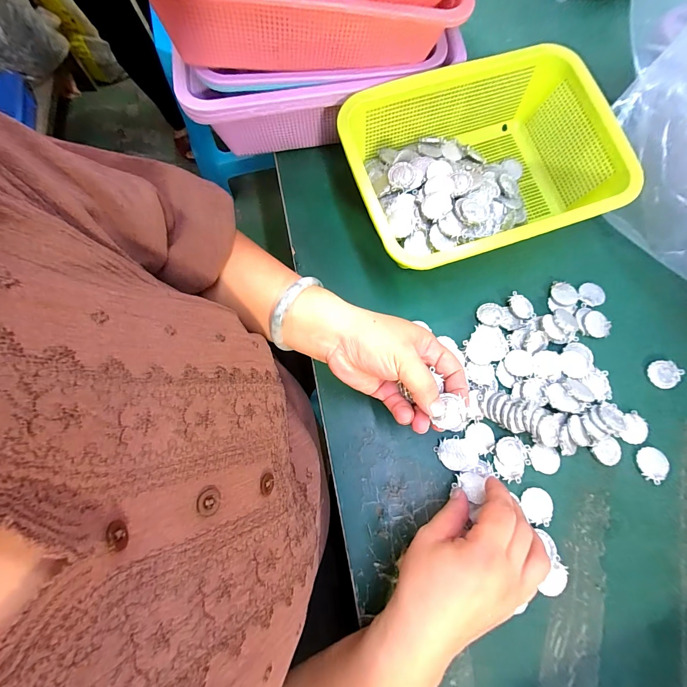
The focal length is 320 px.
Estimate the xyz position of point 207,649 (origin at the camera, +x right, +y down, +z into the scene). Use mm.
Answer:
(-63, 142, 148)

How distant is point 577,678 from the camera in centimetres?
25.4

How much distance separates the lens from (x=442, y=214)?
0.299m

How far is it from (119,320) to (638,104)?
0.497 meters

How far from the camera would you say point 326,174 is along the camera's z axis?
394mm

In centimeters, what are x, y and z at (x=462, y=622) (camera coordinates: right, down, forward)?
(7.6, 17.9, 20.4)

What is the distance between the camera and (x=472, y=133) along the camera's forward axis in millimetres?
389

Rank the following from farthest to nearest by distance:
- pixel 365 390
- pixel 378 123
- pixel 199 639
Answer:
pixel 378 123, pixel 365 390, pixel 199 639

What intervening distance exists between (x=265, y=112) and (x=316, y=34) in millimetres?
80

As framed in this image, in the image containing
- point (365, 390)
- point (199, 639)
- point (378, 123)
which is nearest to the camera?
point (199, 639)

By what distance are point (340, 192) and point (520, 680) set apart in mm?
494

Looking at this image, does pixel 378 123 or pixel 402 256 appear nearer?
pixel 402 256

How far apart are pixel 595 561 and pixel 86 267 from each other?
1.426ft

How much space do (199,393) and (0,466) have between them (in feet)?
0.256

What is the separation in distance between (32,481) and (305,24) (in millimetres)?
379

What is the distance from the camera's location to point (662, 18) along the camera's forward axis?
14.22 inches

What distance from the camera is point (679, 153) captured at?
31.0 centimetres

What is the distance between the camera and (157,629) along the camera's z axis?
0.453 feet

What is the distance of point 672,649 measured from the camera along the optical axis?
0.261m

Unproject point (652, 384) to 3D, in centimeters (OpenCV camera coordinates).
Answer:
(31.3, 4.1, 32.1)

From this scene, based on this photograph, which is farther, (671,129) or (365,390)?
(671,129)

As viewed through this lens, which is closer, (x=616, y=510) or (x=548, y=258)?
(x=616, y=510)

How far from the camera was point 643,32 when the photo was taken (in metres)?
0.344
